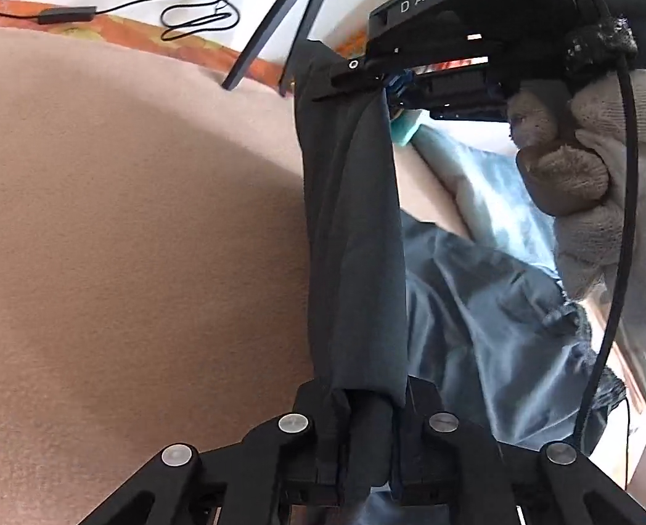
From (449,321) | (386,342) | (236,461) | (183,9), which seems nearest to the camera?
(236,461)

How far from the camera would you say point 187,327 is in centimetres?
18.3

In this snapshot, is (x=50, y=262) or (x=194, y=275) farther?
(x=194, y=275)

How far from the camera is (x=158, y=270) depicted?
0.636ft

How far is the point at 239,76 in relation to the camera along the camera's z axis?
34.7 cm

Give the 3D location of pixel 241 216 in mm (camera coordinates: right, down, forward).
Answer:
(-56, -31, 254)

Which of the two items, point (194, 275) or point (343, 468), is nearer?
point (343, 468)

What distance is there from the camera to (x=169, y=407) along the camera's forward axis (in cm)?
15.3

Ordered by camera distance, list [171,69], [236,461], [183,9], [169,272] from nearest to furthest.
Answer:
[236,461], [169,272], [171,69], [183,9]

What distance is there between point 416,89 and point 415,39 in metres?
0.058

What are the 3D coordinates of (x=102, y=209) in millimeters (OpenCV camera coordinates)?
(-131, -30, 194)

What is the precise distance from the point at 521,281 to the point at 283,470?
332 mm

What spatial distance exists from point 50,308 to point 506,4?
226mm

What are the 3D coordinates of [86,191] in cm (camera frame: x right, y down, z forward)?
(-14.4, -4.1, 19.4)

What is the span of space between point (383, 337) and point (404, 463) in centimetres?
4.3

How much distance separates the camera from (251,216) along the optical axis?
0.260 metres

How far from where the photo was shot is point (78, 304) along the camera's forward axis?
0.511 feet

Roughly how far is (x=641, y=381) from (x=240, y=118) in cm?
85.1

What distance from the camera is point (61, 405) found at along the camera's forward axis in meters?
0.125

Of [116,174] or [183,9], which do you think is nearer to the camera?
[116,174]

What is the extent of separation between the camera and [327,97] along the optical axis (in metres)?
0.188

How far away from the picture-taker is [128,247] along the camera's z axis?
0.627ft

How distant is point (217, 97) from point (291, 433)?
334mm
